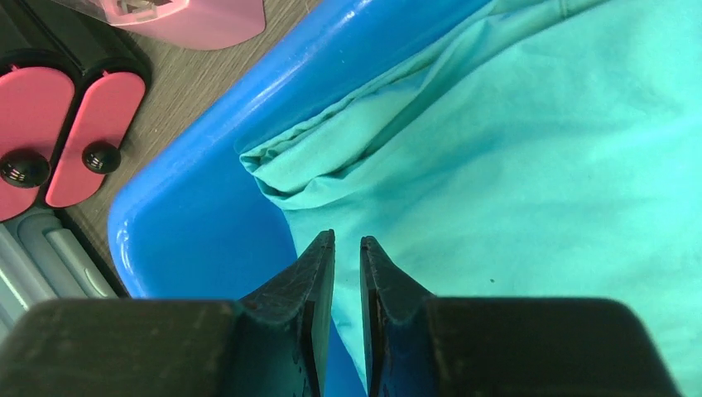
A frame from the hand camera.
Query: What lateral correction lines the TCP up with the blue plastic tub at pixel column 200, row 240?
Result: 9.8 centimetres left.
Query: What advance is still needed to bring the fingertips level with the blue plastic tub at pixel column 200, row 240?
Result: Approx. 4.7 centimetres.
